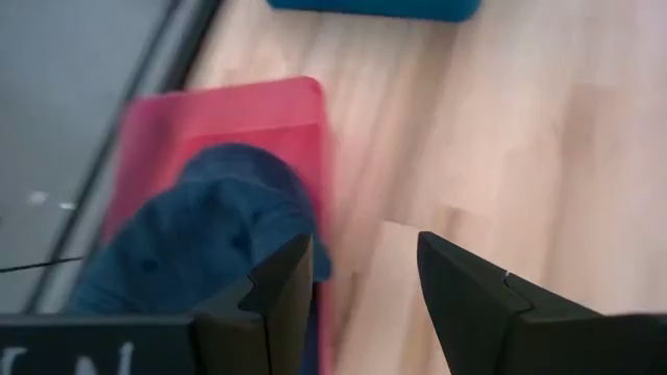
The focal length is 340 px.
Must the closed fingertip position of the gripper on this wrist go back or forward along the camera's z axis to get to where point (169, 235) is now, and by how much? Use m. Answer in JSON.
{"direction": "forward", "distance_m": 0.124}

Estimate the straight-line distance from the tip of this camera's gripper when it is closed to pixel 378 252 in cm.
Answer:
18.7

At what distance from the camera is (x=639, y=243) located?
0.26m

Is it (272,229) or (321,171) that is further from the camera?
(321,171)

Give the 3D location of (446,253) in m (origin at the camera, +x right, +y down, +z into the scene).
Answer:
(0.028, 0.016, 0.086)

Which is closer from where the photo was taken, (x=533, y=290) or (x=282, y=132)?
(x=533, y=290)

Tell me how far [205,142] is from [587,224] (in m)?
0.36

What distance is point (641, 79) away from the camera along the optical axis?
0.29 metres

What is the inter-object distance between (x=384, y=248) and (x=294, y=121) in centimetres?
14.8

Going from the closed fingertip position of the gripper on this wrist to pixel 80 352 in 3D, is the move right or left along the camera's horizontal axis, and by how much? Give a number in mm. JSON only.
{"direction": "left", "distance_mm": 37}

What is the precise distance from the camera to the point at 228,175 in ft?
0.79

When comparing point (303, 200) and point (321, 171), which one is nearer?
point (303, 200)

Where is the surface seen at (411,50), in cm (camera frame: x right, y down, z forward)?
(7.5, -14.0, 33.6)

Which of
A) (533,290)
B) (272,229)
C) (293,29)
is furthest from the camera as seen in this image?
(293,29)

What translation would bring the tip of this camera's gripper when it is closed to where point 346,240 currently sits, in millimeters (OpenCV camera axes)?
(-1, 24, 189)

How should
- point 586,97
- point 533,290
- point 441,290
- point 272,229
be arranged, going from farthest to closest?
1. point 586,97
2. point 272,229
3. point 441,290
4. point 533,290

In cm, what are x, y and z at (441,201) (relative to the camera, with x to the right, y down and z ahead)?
(9.1, 0.9, 29.3)

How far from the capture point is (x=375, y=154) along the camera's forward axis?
0.31 m

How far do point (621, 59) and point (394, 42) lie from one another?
20.2cm

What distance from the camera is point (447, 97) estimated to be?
31.6 cm

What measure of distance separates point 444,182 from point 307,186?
123 millimetres

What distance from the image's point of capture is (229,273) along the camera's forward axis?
237mm

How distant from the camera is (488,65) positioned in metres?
0.32

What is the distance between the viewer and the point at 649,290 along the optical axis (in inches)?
9.81

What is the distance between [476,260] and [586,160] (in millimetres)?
267

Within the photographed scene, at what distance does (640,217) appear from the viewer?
0.26 metres

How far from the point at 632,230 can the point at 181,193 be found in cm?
34.1
